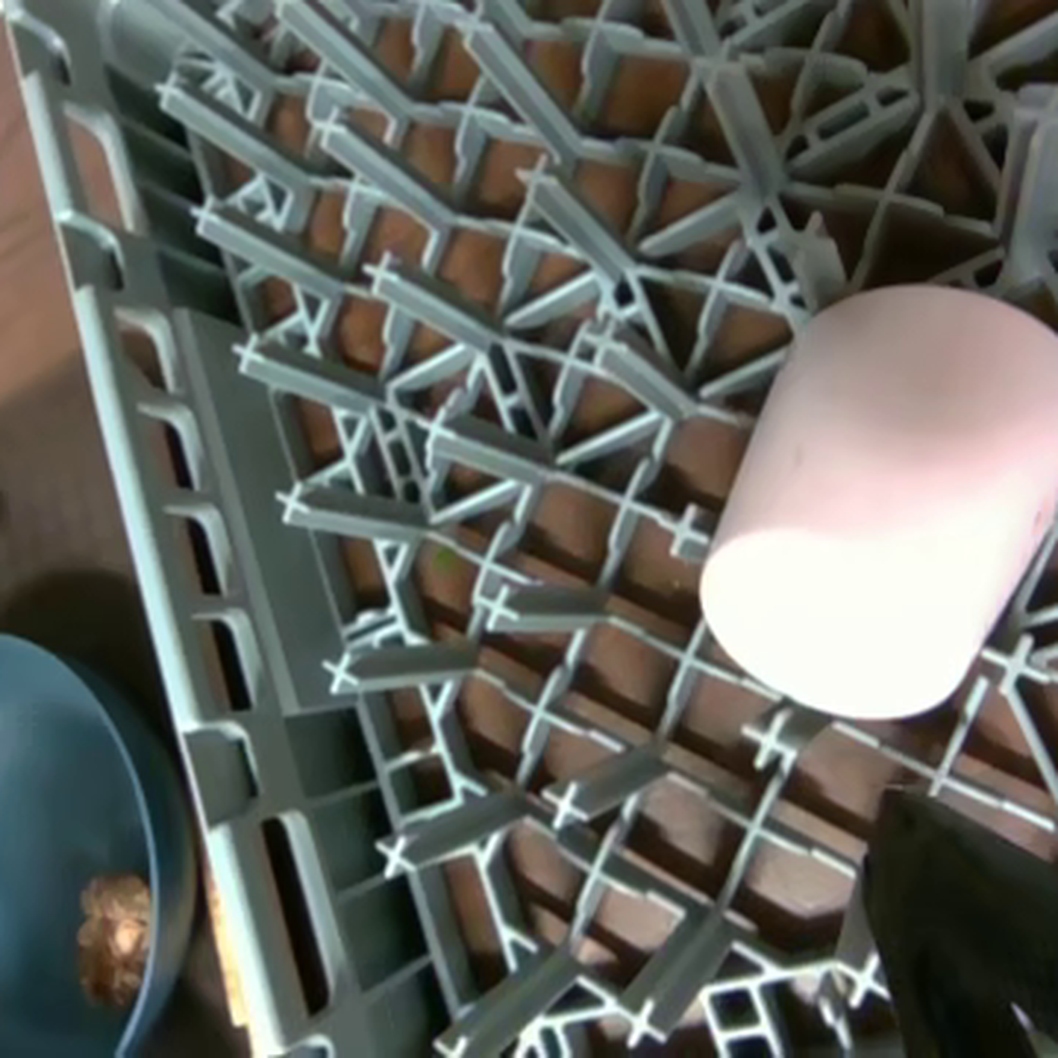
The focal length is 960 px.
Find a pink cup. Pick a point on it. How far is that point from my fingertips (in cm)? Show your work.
Where the fingertips would meet: pixel (421, 874), depth ≈ 9.5 cm
Pink cup: pixel (900, 501), depth ≈ 19.7 cm
Ahead = object depth - fingertip depth = 19.7 - 9.5 = 10.2 cm
Right of the fingertips ≈ 9.9 cm
Down from the fingertips ≈ -4.0 cm
Distance = √(ahead² + right² + down²) = √(10.2² + 9.9² + (-4.0)²) = 14.8 cm
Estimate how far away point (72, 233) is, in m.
0.345
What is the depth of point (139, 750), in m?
0.376
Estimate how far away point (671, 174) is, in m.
0.325
